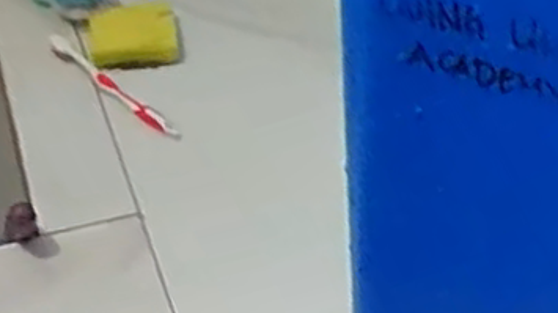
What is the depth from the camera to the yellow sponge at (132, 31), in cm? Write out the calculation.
Edge pixels: (82, 41), (179, 31)
Physical size parallel to the image plane: about 8.9 cm
Apparent size = sqrt((179 - 82)^2 + (41 - 31)^2) = 98 px
Focal length: about 1050 px
Distance = focal length * physical size / apparent size = 1050 * 8.9 / 98 = 95.4 cm
